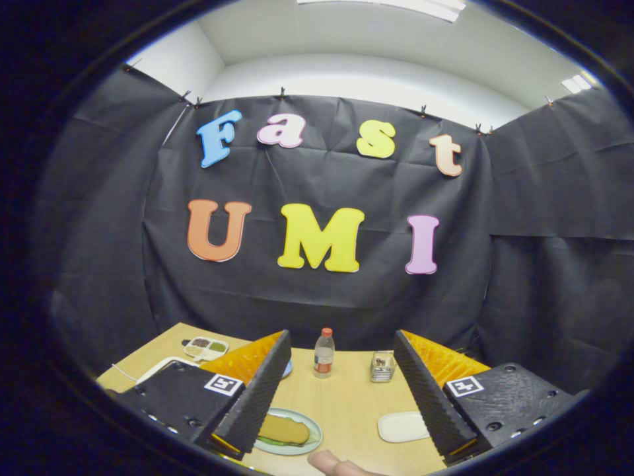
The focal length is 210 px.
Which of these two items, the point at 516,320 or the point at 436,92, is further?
the point at 436,92

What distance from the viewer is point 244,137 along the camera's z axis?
871 millimetres

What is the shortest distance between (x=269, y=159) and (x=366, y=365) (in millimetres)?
1044

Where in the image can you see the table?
(348, 403)

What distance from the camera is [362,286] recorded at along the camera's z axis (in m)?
0.878

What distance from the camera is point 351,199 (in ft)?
2.883

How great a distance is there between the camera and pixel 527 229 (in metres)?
0.581

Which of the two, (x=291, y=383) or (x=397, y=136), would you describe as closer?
(x=291, y=383)

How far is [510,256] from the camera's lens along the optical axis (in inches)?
26.56

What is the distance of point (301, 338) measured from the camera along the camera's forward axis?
34.29 inches

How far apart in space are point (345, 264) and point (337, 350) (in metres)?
0.481

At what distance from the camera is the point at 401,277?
0.869 metres

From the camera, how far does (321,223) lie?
0.884 metres

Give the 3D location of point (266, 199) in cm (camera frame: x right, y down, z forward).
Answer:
(-21.9, -18.5, 88.2)

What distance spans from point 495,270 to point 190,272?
4.833 feet

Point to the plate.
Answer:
(314, 441)

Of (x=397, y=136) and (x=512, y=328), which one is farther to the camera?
(x=397, y=136)

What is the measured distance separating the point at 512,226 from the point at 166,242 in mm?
1659

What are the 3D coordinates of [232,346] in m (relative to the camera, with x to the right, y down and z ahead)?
(-0.355, 0.486, 0.693)
